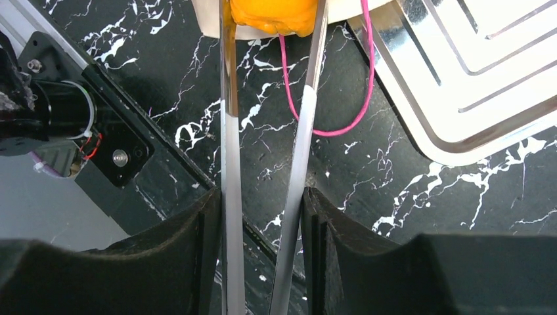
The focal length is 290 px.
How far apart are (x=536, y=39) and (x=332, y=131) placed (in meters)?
0.179

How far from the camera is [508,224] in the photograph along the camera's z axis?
0.254 meters

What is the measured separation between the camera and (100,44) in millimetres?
316

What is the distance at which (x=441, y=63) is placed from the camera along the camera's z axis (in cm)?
24.6

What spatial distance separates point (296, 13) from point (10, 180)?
17.35 inches

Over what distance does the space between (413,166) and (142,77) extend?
0.968ft

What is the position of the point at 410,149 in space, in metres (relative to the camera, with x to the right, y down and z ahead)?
(0.122, -0.010, 0.263)

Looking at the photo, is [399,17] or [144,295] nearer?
[144,295]

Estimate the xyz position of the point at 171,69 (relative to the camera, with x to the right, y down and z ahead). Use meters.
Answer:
(-0.115, -0.097, 0.302)

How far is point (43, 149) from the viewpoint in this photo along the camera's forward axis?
0.357 m

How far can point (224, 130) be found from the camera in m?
0.143

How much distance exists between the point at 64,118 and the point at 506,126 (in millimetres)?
409

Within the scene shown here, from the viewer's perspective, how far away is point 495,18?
23.2 centimetres

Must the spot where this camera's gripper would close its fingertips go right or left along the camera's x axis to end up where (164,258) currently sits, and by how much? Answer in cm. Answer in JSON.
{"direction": "left", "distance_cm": 1.9}

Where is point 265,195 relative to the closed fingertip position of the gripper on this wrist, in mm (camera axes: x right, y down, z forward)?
(-6, 20, 152)

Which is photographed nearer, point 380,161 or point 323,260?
point 323,260

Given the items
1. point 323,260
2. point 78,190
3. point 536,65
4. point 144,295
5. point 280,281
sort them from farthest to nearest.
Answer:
point 78,190, point 536,65, point 280,281, point 323,260, point 144,295

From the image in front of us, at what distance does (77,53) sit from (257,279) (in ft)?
1.085

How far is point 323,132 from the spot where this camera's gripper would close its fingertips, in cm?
14.5

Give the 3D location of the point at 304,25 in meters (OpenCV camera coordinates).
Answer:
(0.016, -0.087, 0.182)

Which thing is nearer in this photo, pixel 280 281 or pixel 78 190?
pixel 280 281

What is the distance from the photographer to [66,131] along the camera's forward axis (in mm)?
289

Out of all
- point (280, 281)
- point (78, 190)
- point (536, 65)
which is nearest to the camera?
point (280, 281)

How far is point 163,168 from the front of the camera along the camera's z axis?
1.071ft

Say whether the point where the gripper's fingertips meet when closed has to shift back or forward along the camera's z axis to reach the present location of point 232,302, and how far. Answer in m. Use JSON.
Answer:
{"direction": "back", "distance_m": 0.029}

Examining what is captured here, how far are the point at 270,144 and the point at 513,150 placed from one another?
0.218 m

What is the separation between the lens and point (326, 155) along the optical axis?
0.281 metres
